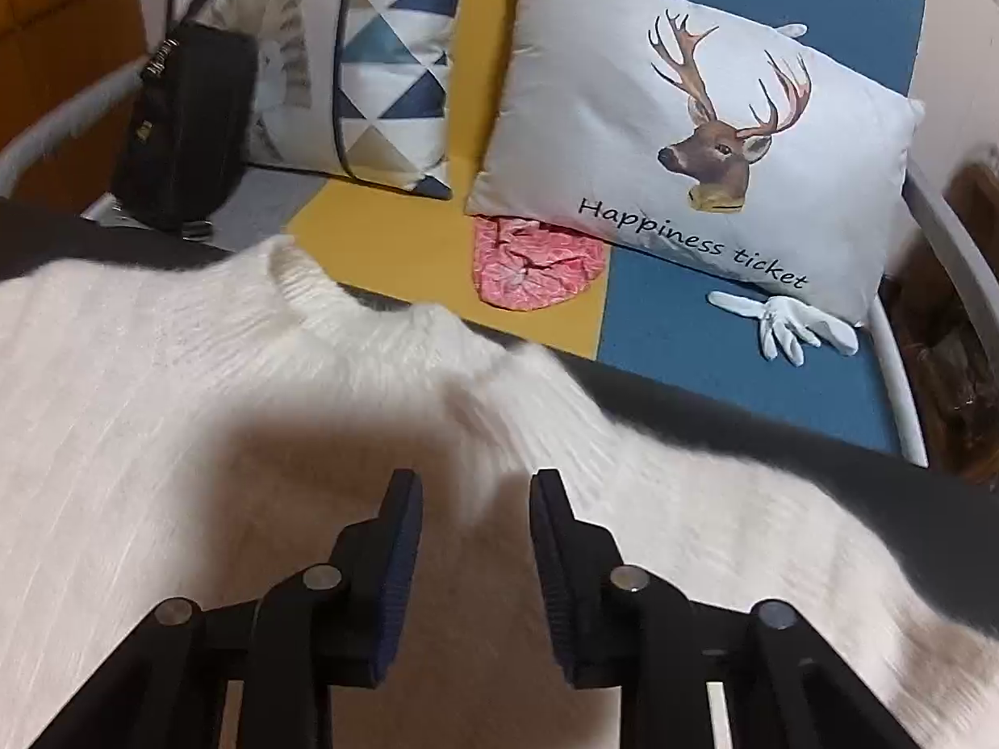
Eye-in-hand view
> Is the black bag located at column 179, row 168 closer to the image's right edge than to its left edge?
no
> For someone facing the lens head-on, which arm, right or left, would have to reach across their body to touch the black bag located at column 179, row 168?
left
